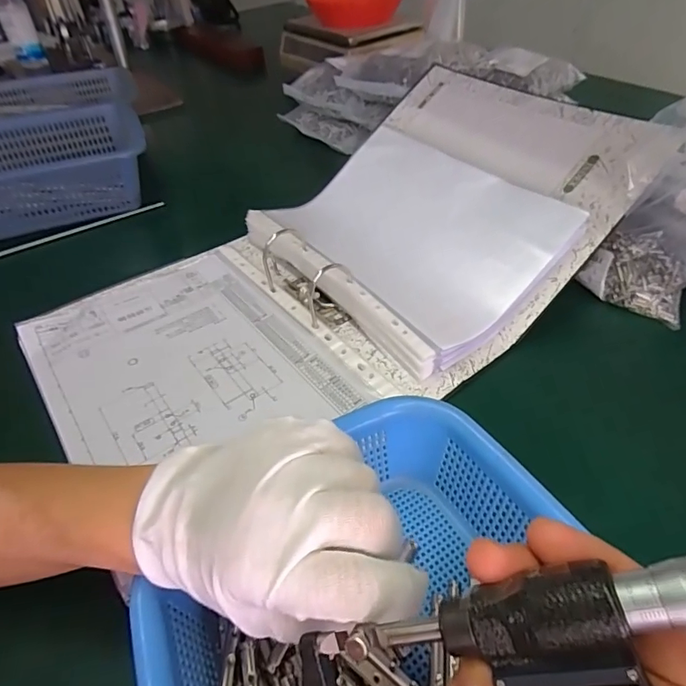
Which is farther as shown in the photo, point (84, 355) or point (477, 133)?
point (477, 133)

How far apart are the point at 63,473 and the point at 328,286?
0.894 ft

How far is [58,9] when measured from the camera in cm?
92.4

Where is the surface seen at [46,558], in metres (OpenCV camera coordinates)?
(-0.146, 0.105, 0.244)

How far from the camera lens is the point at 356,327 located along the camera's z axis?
0.47 metres

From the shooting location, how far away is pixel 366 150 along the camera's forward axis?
580 mm

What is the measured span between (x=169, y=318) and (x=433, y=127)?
41.0 cm

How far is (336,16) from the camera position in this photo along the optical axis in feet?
2.89

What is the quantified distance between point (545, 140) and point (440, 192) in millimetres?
130

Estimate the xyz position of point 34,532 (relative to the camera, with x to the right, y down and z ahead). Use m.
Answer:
(-0.153, 0.093, 0.245)

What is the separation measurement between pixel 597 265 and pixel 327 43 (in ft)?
2.37

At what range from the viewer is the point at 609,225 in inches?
17.15

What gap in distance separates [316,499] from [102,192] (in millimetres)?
566

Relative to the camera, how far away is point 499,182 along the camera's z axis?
497mm

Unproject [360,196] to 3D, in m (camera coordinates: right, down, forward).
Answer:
(0.024, -0.185, 0.566)

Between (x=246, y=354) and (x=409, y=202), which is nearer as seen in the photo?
(x=246, y=354)

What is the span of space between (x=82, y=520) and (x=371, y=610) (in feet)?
0.51

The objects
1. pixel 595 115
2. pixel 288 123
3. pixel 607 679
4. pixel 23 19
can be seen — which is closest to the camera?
pixel 607 679

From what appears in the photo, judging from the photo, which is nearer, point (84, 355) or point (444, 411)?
point (444, 411)

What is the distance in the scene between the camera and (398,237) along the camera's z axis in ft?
1.75

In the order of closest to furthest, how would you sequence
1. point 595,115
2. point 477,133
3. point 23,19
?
point 595,115 → point 477,133 → point 23,19

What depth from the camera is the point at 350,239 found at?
0.56m

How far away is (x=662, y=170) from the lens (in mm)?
424
